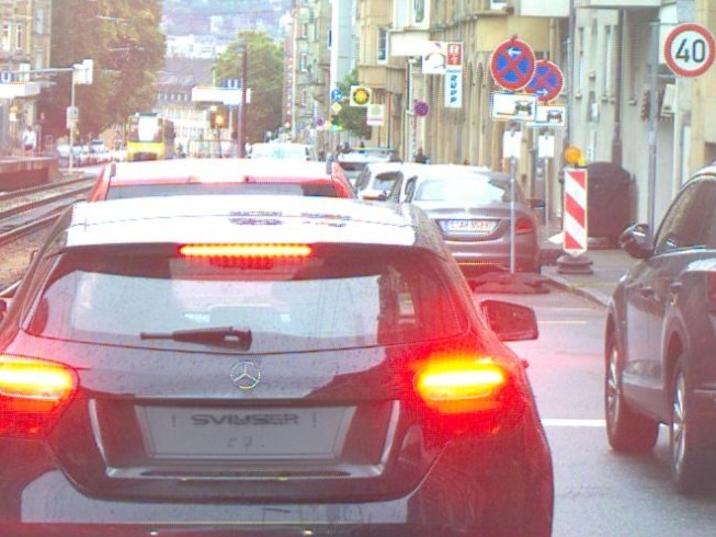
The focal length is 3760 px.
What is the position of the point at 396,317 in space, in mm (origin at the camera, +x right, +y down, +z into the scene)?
(107, 134, 10412)

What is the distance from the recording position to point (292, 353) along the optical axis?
1040cm

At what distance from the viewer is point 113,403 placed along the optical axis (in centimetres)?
1038

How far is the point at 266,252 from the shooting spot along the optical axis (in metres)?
10.4

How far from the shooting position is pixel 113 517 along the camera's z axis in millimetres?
10346

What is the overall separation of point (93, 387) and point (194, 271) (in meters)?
0.45

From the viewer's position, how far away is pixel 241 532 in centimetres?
1029

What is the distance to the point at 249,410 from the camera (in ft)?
33.8

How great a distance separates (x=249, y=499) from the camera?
10.3m

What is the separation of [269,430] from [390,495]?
0.38 metres

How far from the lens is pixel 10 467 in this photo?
10.4m

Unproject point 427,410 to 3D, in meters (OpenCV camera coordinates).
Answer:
(0.19, 0.39, 10.43)

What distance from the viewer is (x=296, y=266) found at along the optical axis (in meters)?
10.6

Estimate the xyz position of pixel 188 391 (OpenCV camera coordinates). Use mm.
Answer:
(-469, 338, 10367)
